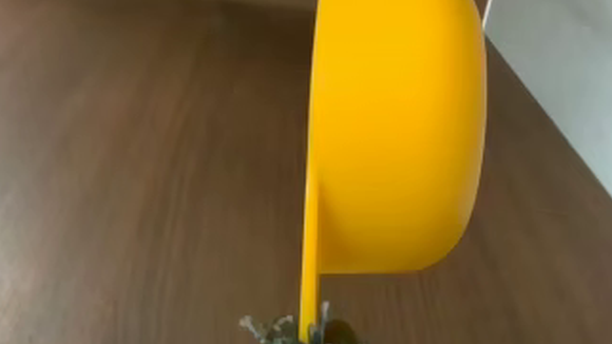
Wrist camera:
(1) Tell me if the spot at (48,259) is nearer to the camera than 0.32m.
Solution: no
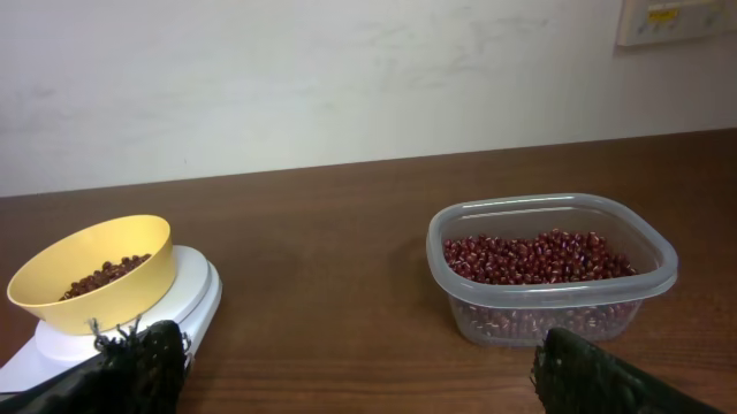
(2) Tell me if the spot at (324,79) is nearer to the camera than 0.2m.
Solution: no
